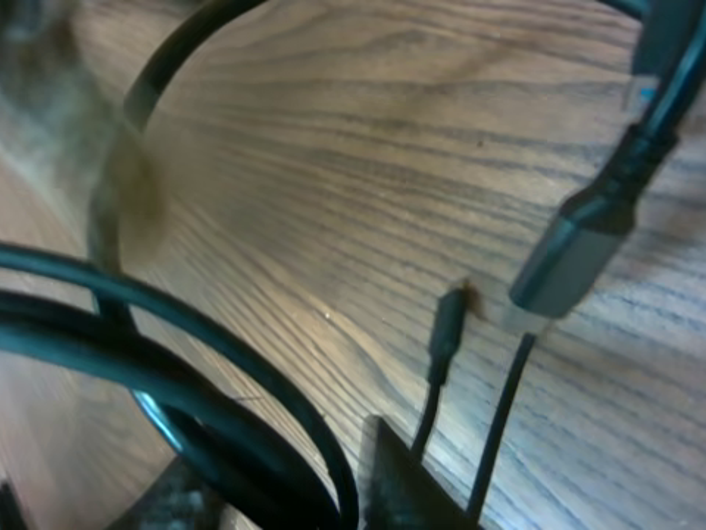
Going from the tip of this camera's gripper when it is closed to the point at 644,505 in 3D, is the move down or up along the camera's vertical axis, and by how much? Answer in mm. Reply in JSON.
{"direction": "down", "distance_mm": 36}

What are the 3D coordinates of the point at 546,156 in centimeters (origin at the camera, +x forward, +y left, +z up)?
(16.4, -6.3, 3.6)

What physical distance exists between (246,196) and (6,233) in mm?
371

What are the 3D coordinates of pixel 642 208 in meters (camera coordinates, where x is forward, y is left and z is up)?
(0.148, -0.084, 0.017)

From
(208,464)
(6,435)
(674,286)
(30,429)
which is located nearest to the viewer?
(208,464)

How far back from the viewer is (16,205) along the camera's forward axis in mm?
445

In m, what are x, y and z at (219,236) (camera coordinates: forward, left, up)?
(0.260, 0.074, 0.016)

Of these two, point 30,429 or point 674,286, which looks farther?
point 30,429

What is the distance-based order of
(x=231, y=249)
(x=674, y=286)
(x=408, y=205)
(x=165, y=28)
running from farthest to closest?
1. (x=165, y=28)
2. (x=231, y=249)
3. (x=408, y=205)
4. (x=674, y=286)

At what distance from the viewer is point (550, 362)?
162mm

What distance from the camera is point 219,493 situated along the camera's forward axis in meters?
0.07

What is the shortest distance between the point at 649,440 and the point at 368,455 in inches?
3.97

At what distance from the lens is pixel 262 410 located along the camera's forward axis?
9.41 inches

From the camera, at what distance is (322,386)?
0.709 feet

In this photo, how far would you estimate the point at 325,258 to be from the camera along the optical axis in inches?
8.51

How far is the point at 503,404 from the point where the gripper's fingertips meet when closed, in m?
0.10

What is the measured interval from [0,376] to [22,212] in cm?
17.8

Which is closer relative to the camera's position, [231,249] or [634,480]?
[634,480]

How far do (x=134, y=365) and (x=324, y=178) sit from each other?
0.535 ft

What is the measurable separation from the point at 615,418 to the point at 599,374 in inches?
0.53

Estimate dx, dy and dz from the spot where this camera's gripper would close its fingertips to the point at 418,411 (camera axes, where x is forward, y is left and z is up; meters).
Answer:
(0.094, -0.034, -0.022)

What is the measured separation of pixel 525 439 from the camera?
0.17 m

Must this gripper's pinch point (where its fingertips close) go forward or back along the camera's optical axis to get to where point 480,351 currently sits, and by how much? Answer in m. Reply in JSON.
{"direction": "forward", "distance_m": 0.081}

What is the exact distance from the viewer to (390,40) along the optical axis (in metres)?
0.20

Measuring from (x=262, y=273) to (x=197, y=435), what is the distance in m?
0.17

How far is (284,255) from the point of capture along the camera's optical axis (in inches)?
9.09

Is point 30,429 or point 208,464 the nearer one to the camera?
point 208,464
